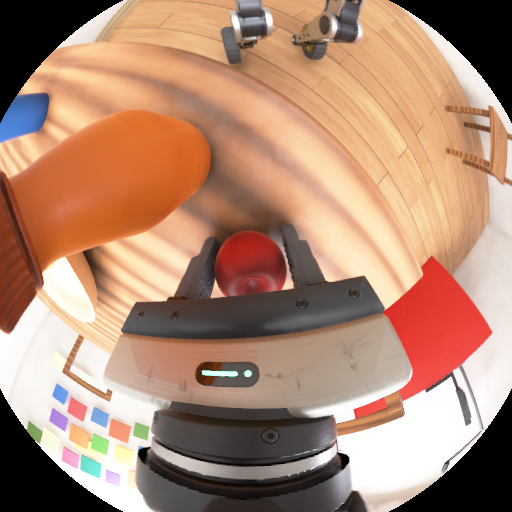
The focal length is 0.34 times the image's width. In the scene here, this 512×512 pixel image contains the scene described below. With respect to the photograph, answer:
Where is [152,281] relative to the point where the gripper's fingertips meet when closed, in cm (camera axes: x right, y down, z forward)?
(-11.9, 4.4, 3.0)

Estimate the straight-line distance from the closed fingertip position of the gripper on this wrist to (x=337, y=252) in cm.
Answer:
8.7

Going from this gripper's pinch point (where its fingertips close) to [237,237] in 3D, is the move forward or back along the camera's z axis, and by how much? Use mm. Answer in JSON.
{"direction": "back", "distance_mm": 33}

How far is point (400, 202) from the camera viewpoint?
2.736 feet

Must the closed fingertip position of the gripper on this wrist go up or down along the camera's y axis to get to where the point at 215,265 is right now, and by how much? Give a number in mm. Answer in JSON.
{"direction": "down", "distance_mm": 20}

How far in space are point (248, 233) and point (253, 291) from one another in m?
0.04

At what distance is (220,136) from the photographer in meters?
0.10

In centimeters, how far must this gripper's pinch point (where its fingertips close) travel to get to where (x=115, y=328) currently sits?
36.4

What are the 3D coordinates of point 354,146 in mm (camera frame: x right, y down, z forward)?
(516, -574, 682)

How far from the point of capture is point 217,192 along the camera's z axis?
0.13 meters

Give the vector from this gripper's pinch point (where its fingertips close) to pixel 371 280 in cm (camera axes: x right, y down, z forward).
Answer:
(15.0, 4.4, 3.2)

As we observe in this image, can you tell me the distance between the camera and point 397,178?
0.75 meters

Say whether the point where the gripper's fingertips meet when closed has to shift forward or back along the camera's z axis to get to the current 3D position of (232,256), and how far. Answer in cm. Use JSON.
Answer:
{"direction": "back", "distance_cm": 4.4}

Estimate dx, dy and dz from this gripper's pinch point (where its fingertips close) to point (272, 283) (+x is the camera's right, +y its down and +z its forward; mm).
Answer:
(16, 31, -41)

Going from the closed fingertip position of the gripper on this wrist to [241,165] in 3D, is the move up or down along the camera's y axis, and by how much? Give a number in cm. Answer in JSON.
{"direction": "up", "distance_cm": 5.3}

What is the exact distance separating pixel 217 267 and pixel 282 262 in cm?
4.4

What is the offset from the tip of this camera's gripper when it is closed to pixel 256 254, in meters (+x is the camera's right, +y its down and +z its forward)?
(0.005, 0.013, -0.046)

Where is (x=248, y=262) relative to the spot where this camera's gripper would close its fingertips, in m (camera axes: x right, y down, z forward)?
(0.001, 0.018, -0.047)

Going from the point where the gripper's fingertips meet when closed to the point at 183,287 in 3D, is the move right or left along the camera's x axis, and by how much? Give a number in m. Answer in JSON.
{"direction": "left", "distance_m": 0.038}

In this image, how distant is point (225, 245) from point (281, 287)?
4.9cm
